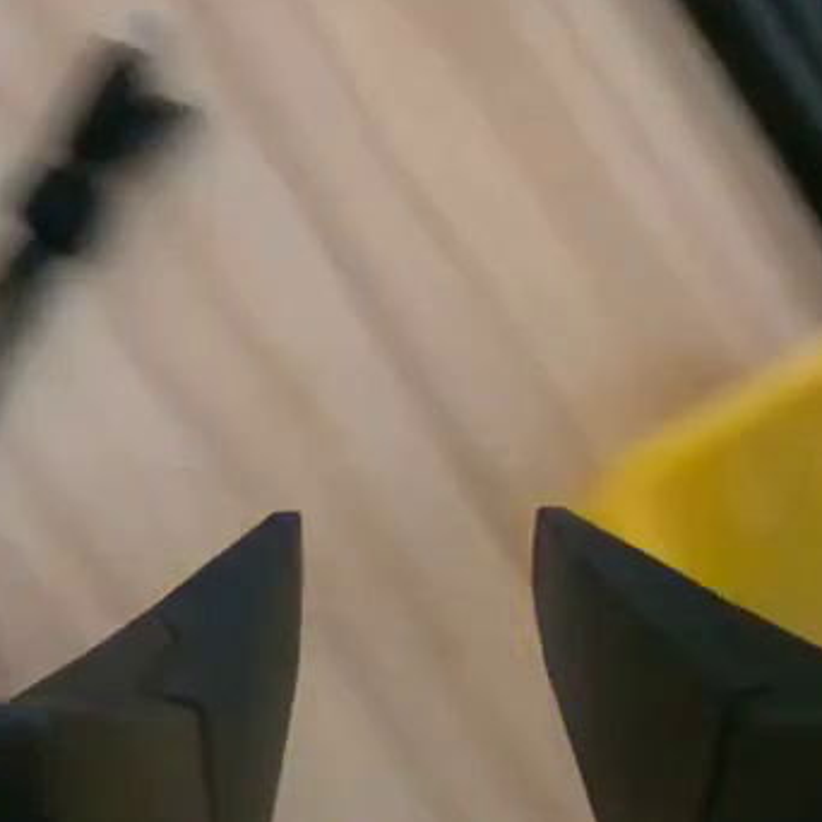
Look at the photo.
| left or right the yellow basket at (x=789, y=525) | right |
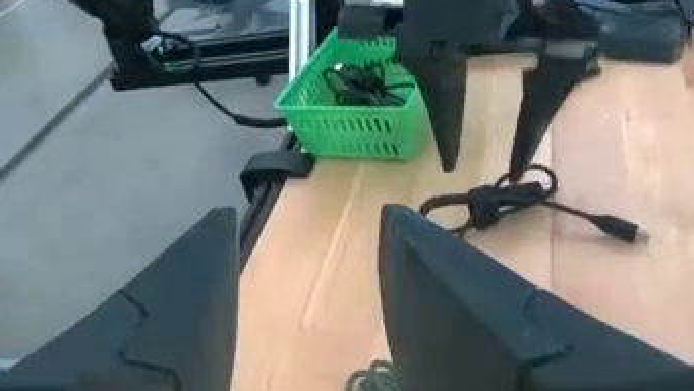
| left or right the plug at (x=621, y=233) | right |
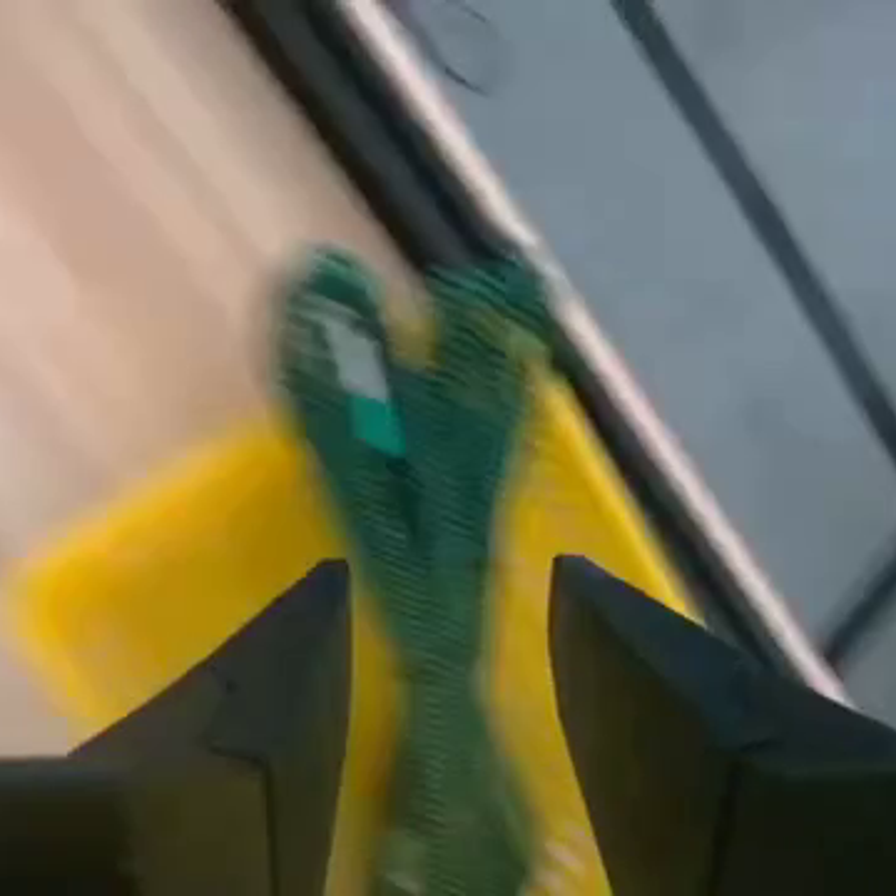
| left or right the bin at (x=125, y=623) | left |
